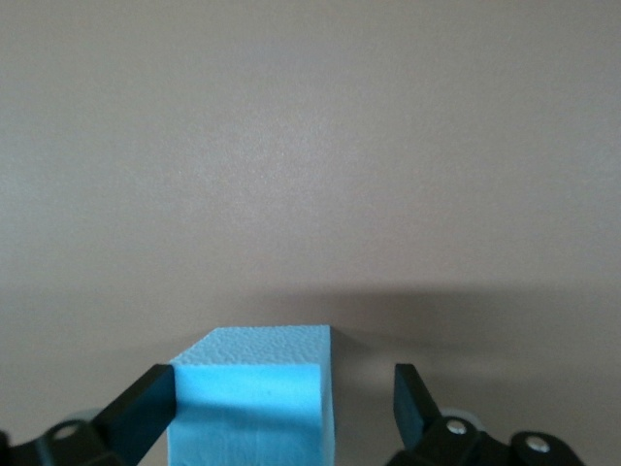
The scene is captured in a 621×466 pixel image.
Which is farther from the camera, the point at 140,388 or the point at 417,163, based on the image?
the point at 417,163

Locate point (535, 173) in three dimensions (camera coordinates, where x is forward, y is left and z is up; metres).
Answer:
(0.183, -0.109, 0.030)

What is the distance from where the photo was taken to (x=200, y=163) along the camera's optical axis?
196mm

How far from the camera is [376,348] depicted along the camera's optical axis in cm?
18.9

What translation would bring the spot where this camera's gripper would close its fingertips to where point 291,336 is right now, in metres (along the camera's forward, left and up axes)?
(0.009, -0.001, 0.013)

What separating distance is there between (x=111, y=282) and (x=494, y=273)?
7.81 inches

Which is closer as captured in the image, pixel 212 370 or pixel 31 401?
pixel 212 370

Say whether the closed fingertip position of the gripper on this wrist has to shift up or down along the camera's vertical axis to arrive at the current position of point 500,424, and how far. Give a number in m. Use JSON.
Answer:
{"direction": "down", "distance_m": 0.034}

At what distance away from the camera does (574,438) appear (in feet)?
0.592

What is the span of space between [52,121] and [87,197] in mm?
46

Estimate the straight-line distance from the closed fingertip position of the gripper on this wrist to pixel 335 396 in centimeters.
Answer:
4.0

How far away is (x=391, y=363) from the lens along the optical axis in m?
0.188

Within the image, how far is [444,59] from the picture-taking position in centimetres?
18.7

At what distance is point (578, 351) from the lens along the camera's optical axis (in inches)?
7.11

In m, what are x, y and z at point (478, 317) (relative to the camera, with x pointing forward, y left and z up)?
(0.185, -0.082, -0.041)

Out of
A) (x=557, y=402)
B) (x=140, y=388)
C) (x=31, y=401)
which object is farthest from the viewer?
(x=31, y=401)

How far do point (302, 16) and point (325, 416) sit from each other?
19.0 cm

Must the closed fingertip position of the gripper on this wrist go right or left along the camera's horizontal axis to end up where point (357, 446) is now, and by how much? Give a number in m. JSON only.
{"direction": "right", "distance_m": 0.033}

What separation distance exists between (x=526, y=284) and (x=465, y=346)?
1.67 inches

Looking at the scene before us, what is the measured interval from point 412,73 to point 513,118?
5.5 cm

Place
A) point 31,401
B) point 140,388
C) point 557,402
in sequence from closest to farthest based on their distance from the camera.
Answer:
point 140,388
point 557,402
point 31,401

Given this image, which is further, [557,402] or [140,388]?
[557,402]

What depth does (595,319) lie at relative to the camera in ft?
0.591

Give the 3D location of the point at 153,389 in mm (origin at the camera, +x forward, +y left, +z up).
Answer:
(129, 55, -54)

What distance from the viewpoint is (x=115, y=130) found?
200mm

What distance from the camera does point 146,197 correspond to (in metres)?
0.198

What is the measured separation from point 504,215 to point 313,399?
0.416ft
